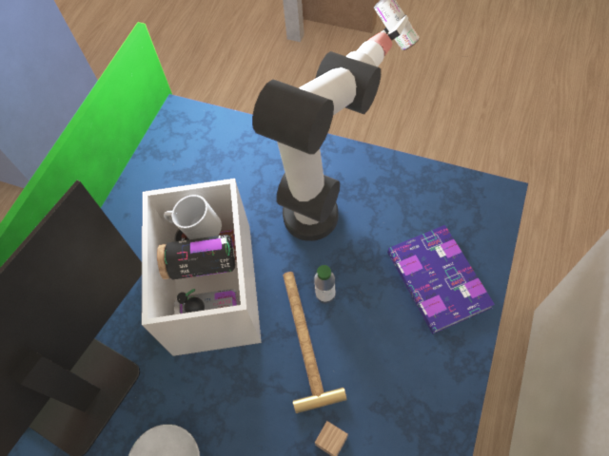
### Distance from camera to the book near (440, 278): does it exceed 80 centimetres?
yes

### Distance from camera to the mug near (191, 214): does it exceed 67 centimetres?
yes

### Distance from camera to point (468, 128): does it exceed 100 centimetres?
yes

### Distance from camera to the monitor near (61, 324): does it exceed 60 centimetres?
yes

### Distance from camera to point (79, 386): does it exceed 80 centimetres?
yes

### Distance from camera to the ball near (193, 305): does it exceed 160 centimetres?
no

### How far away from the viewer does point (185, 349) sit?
121.0 centimetres

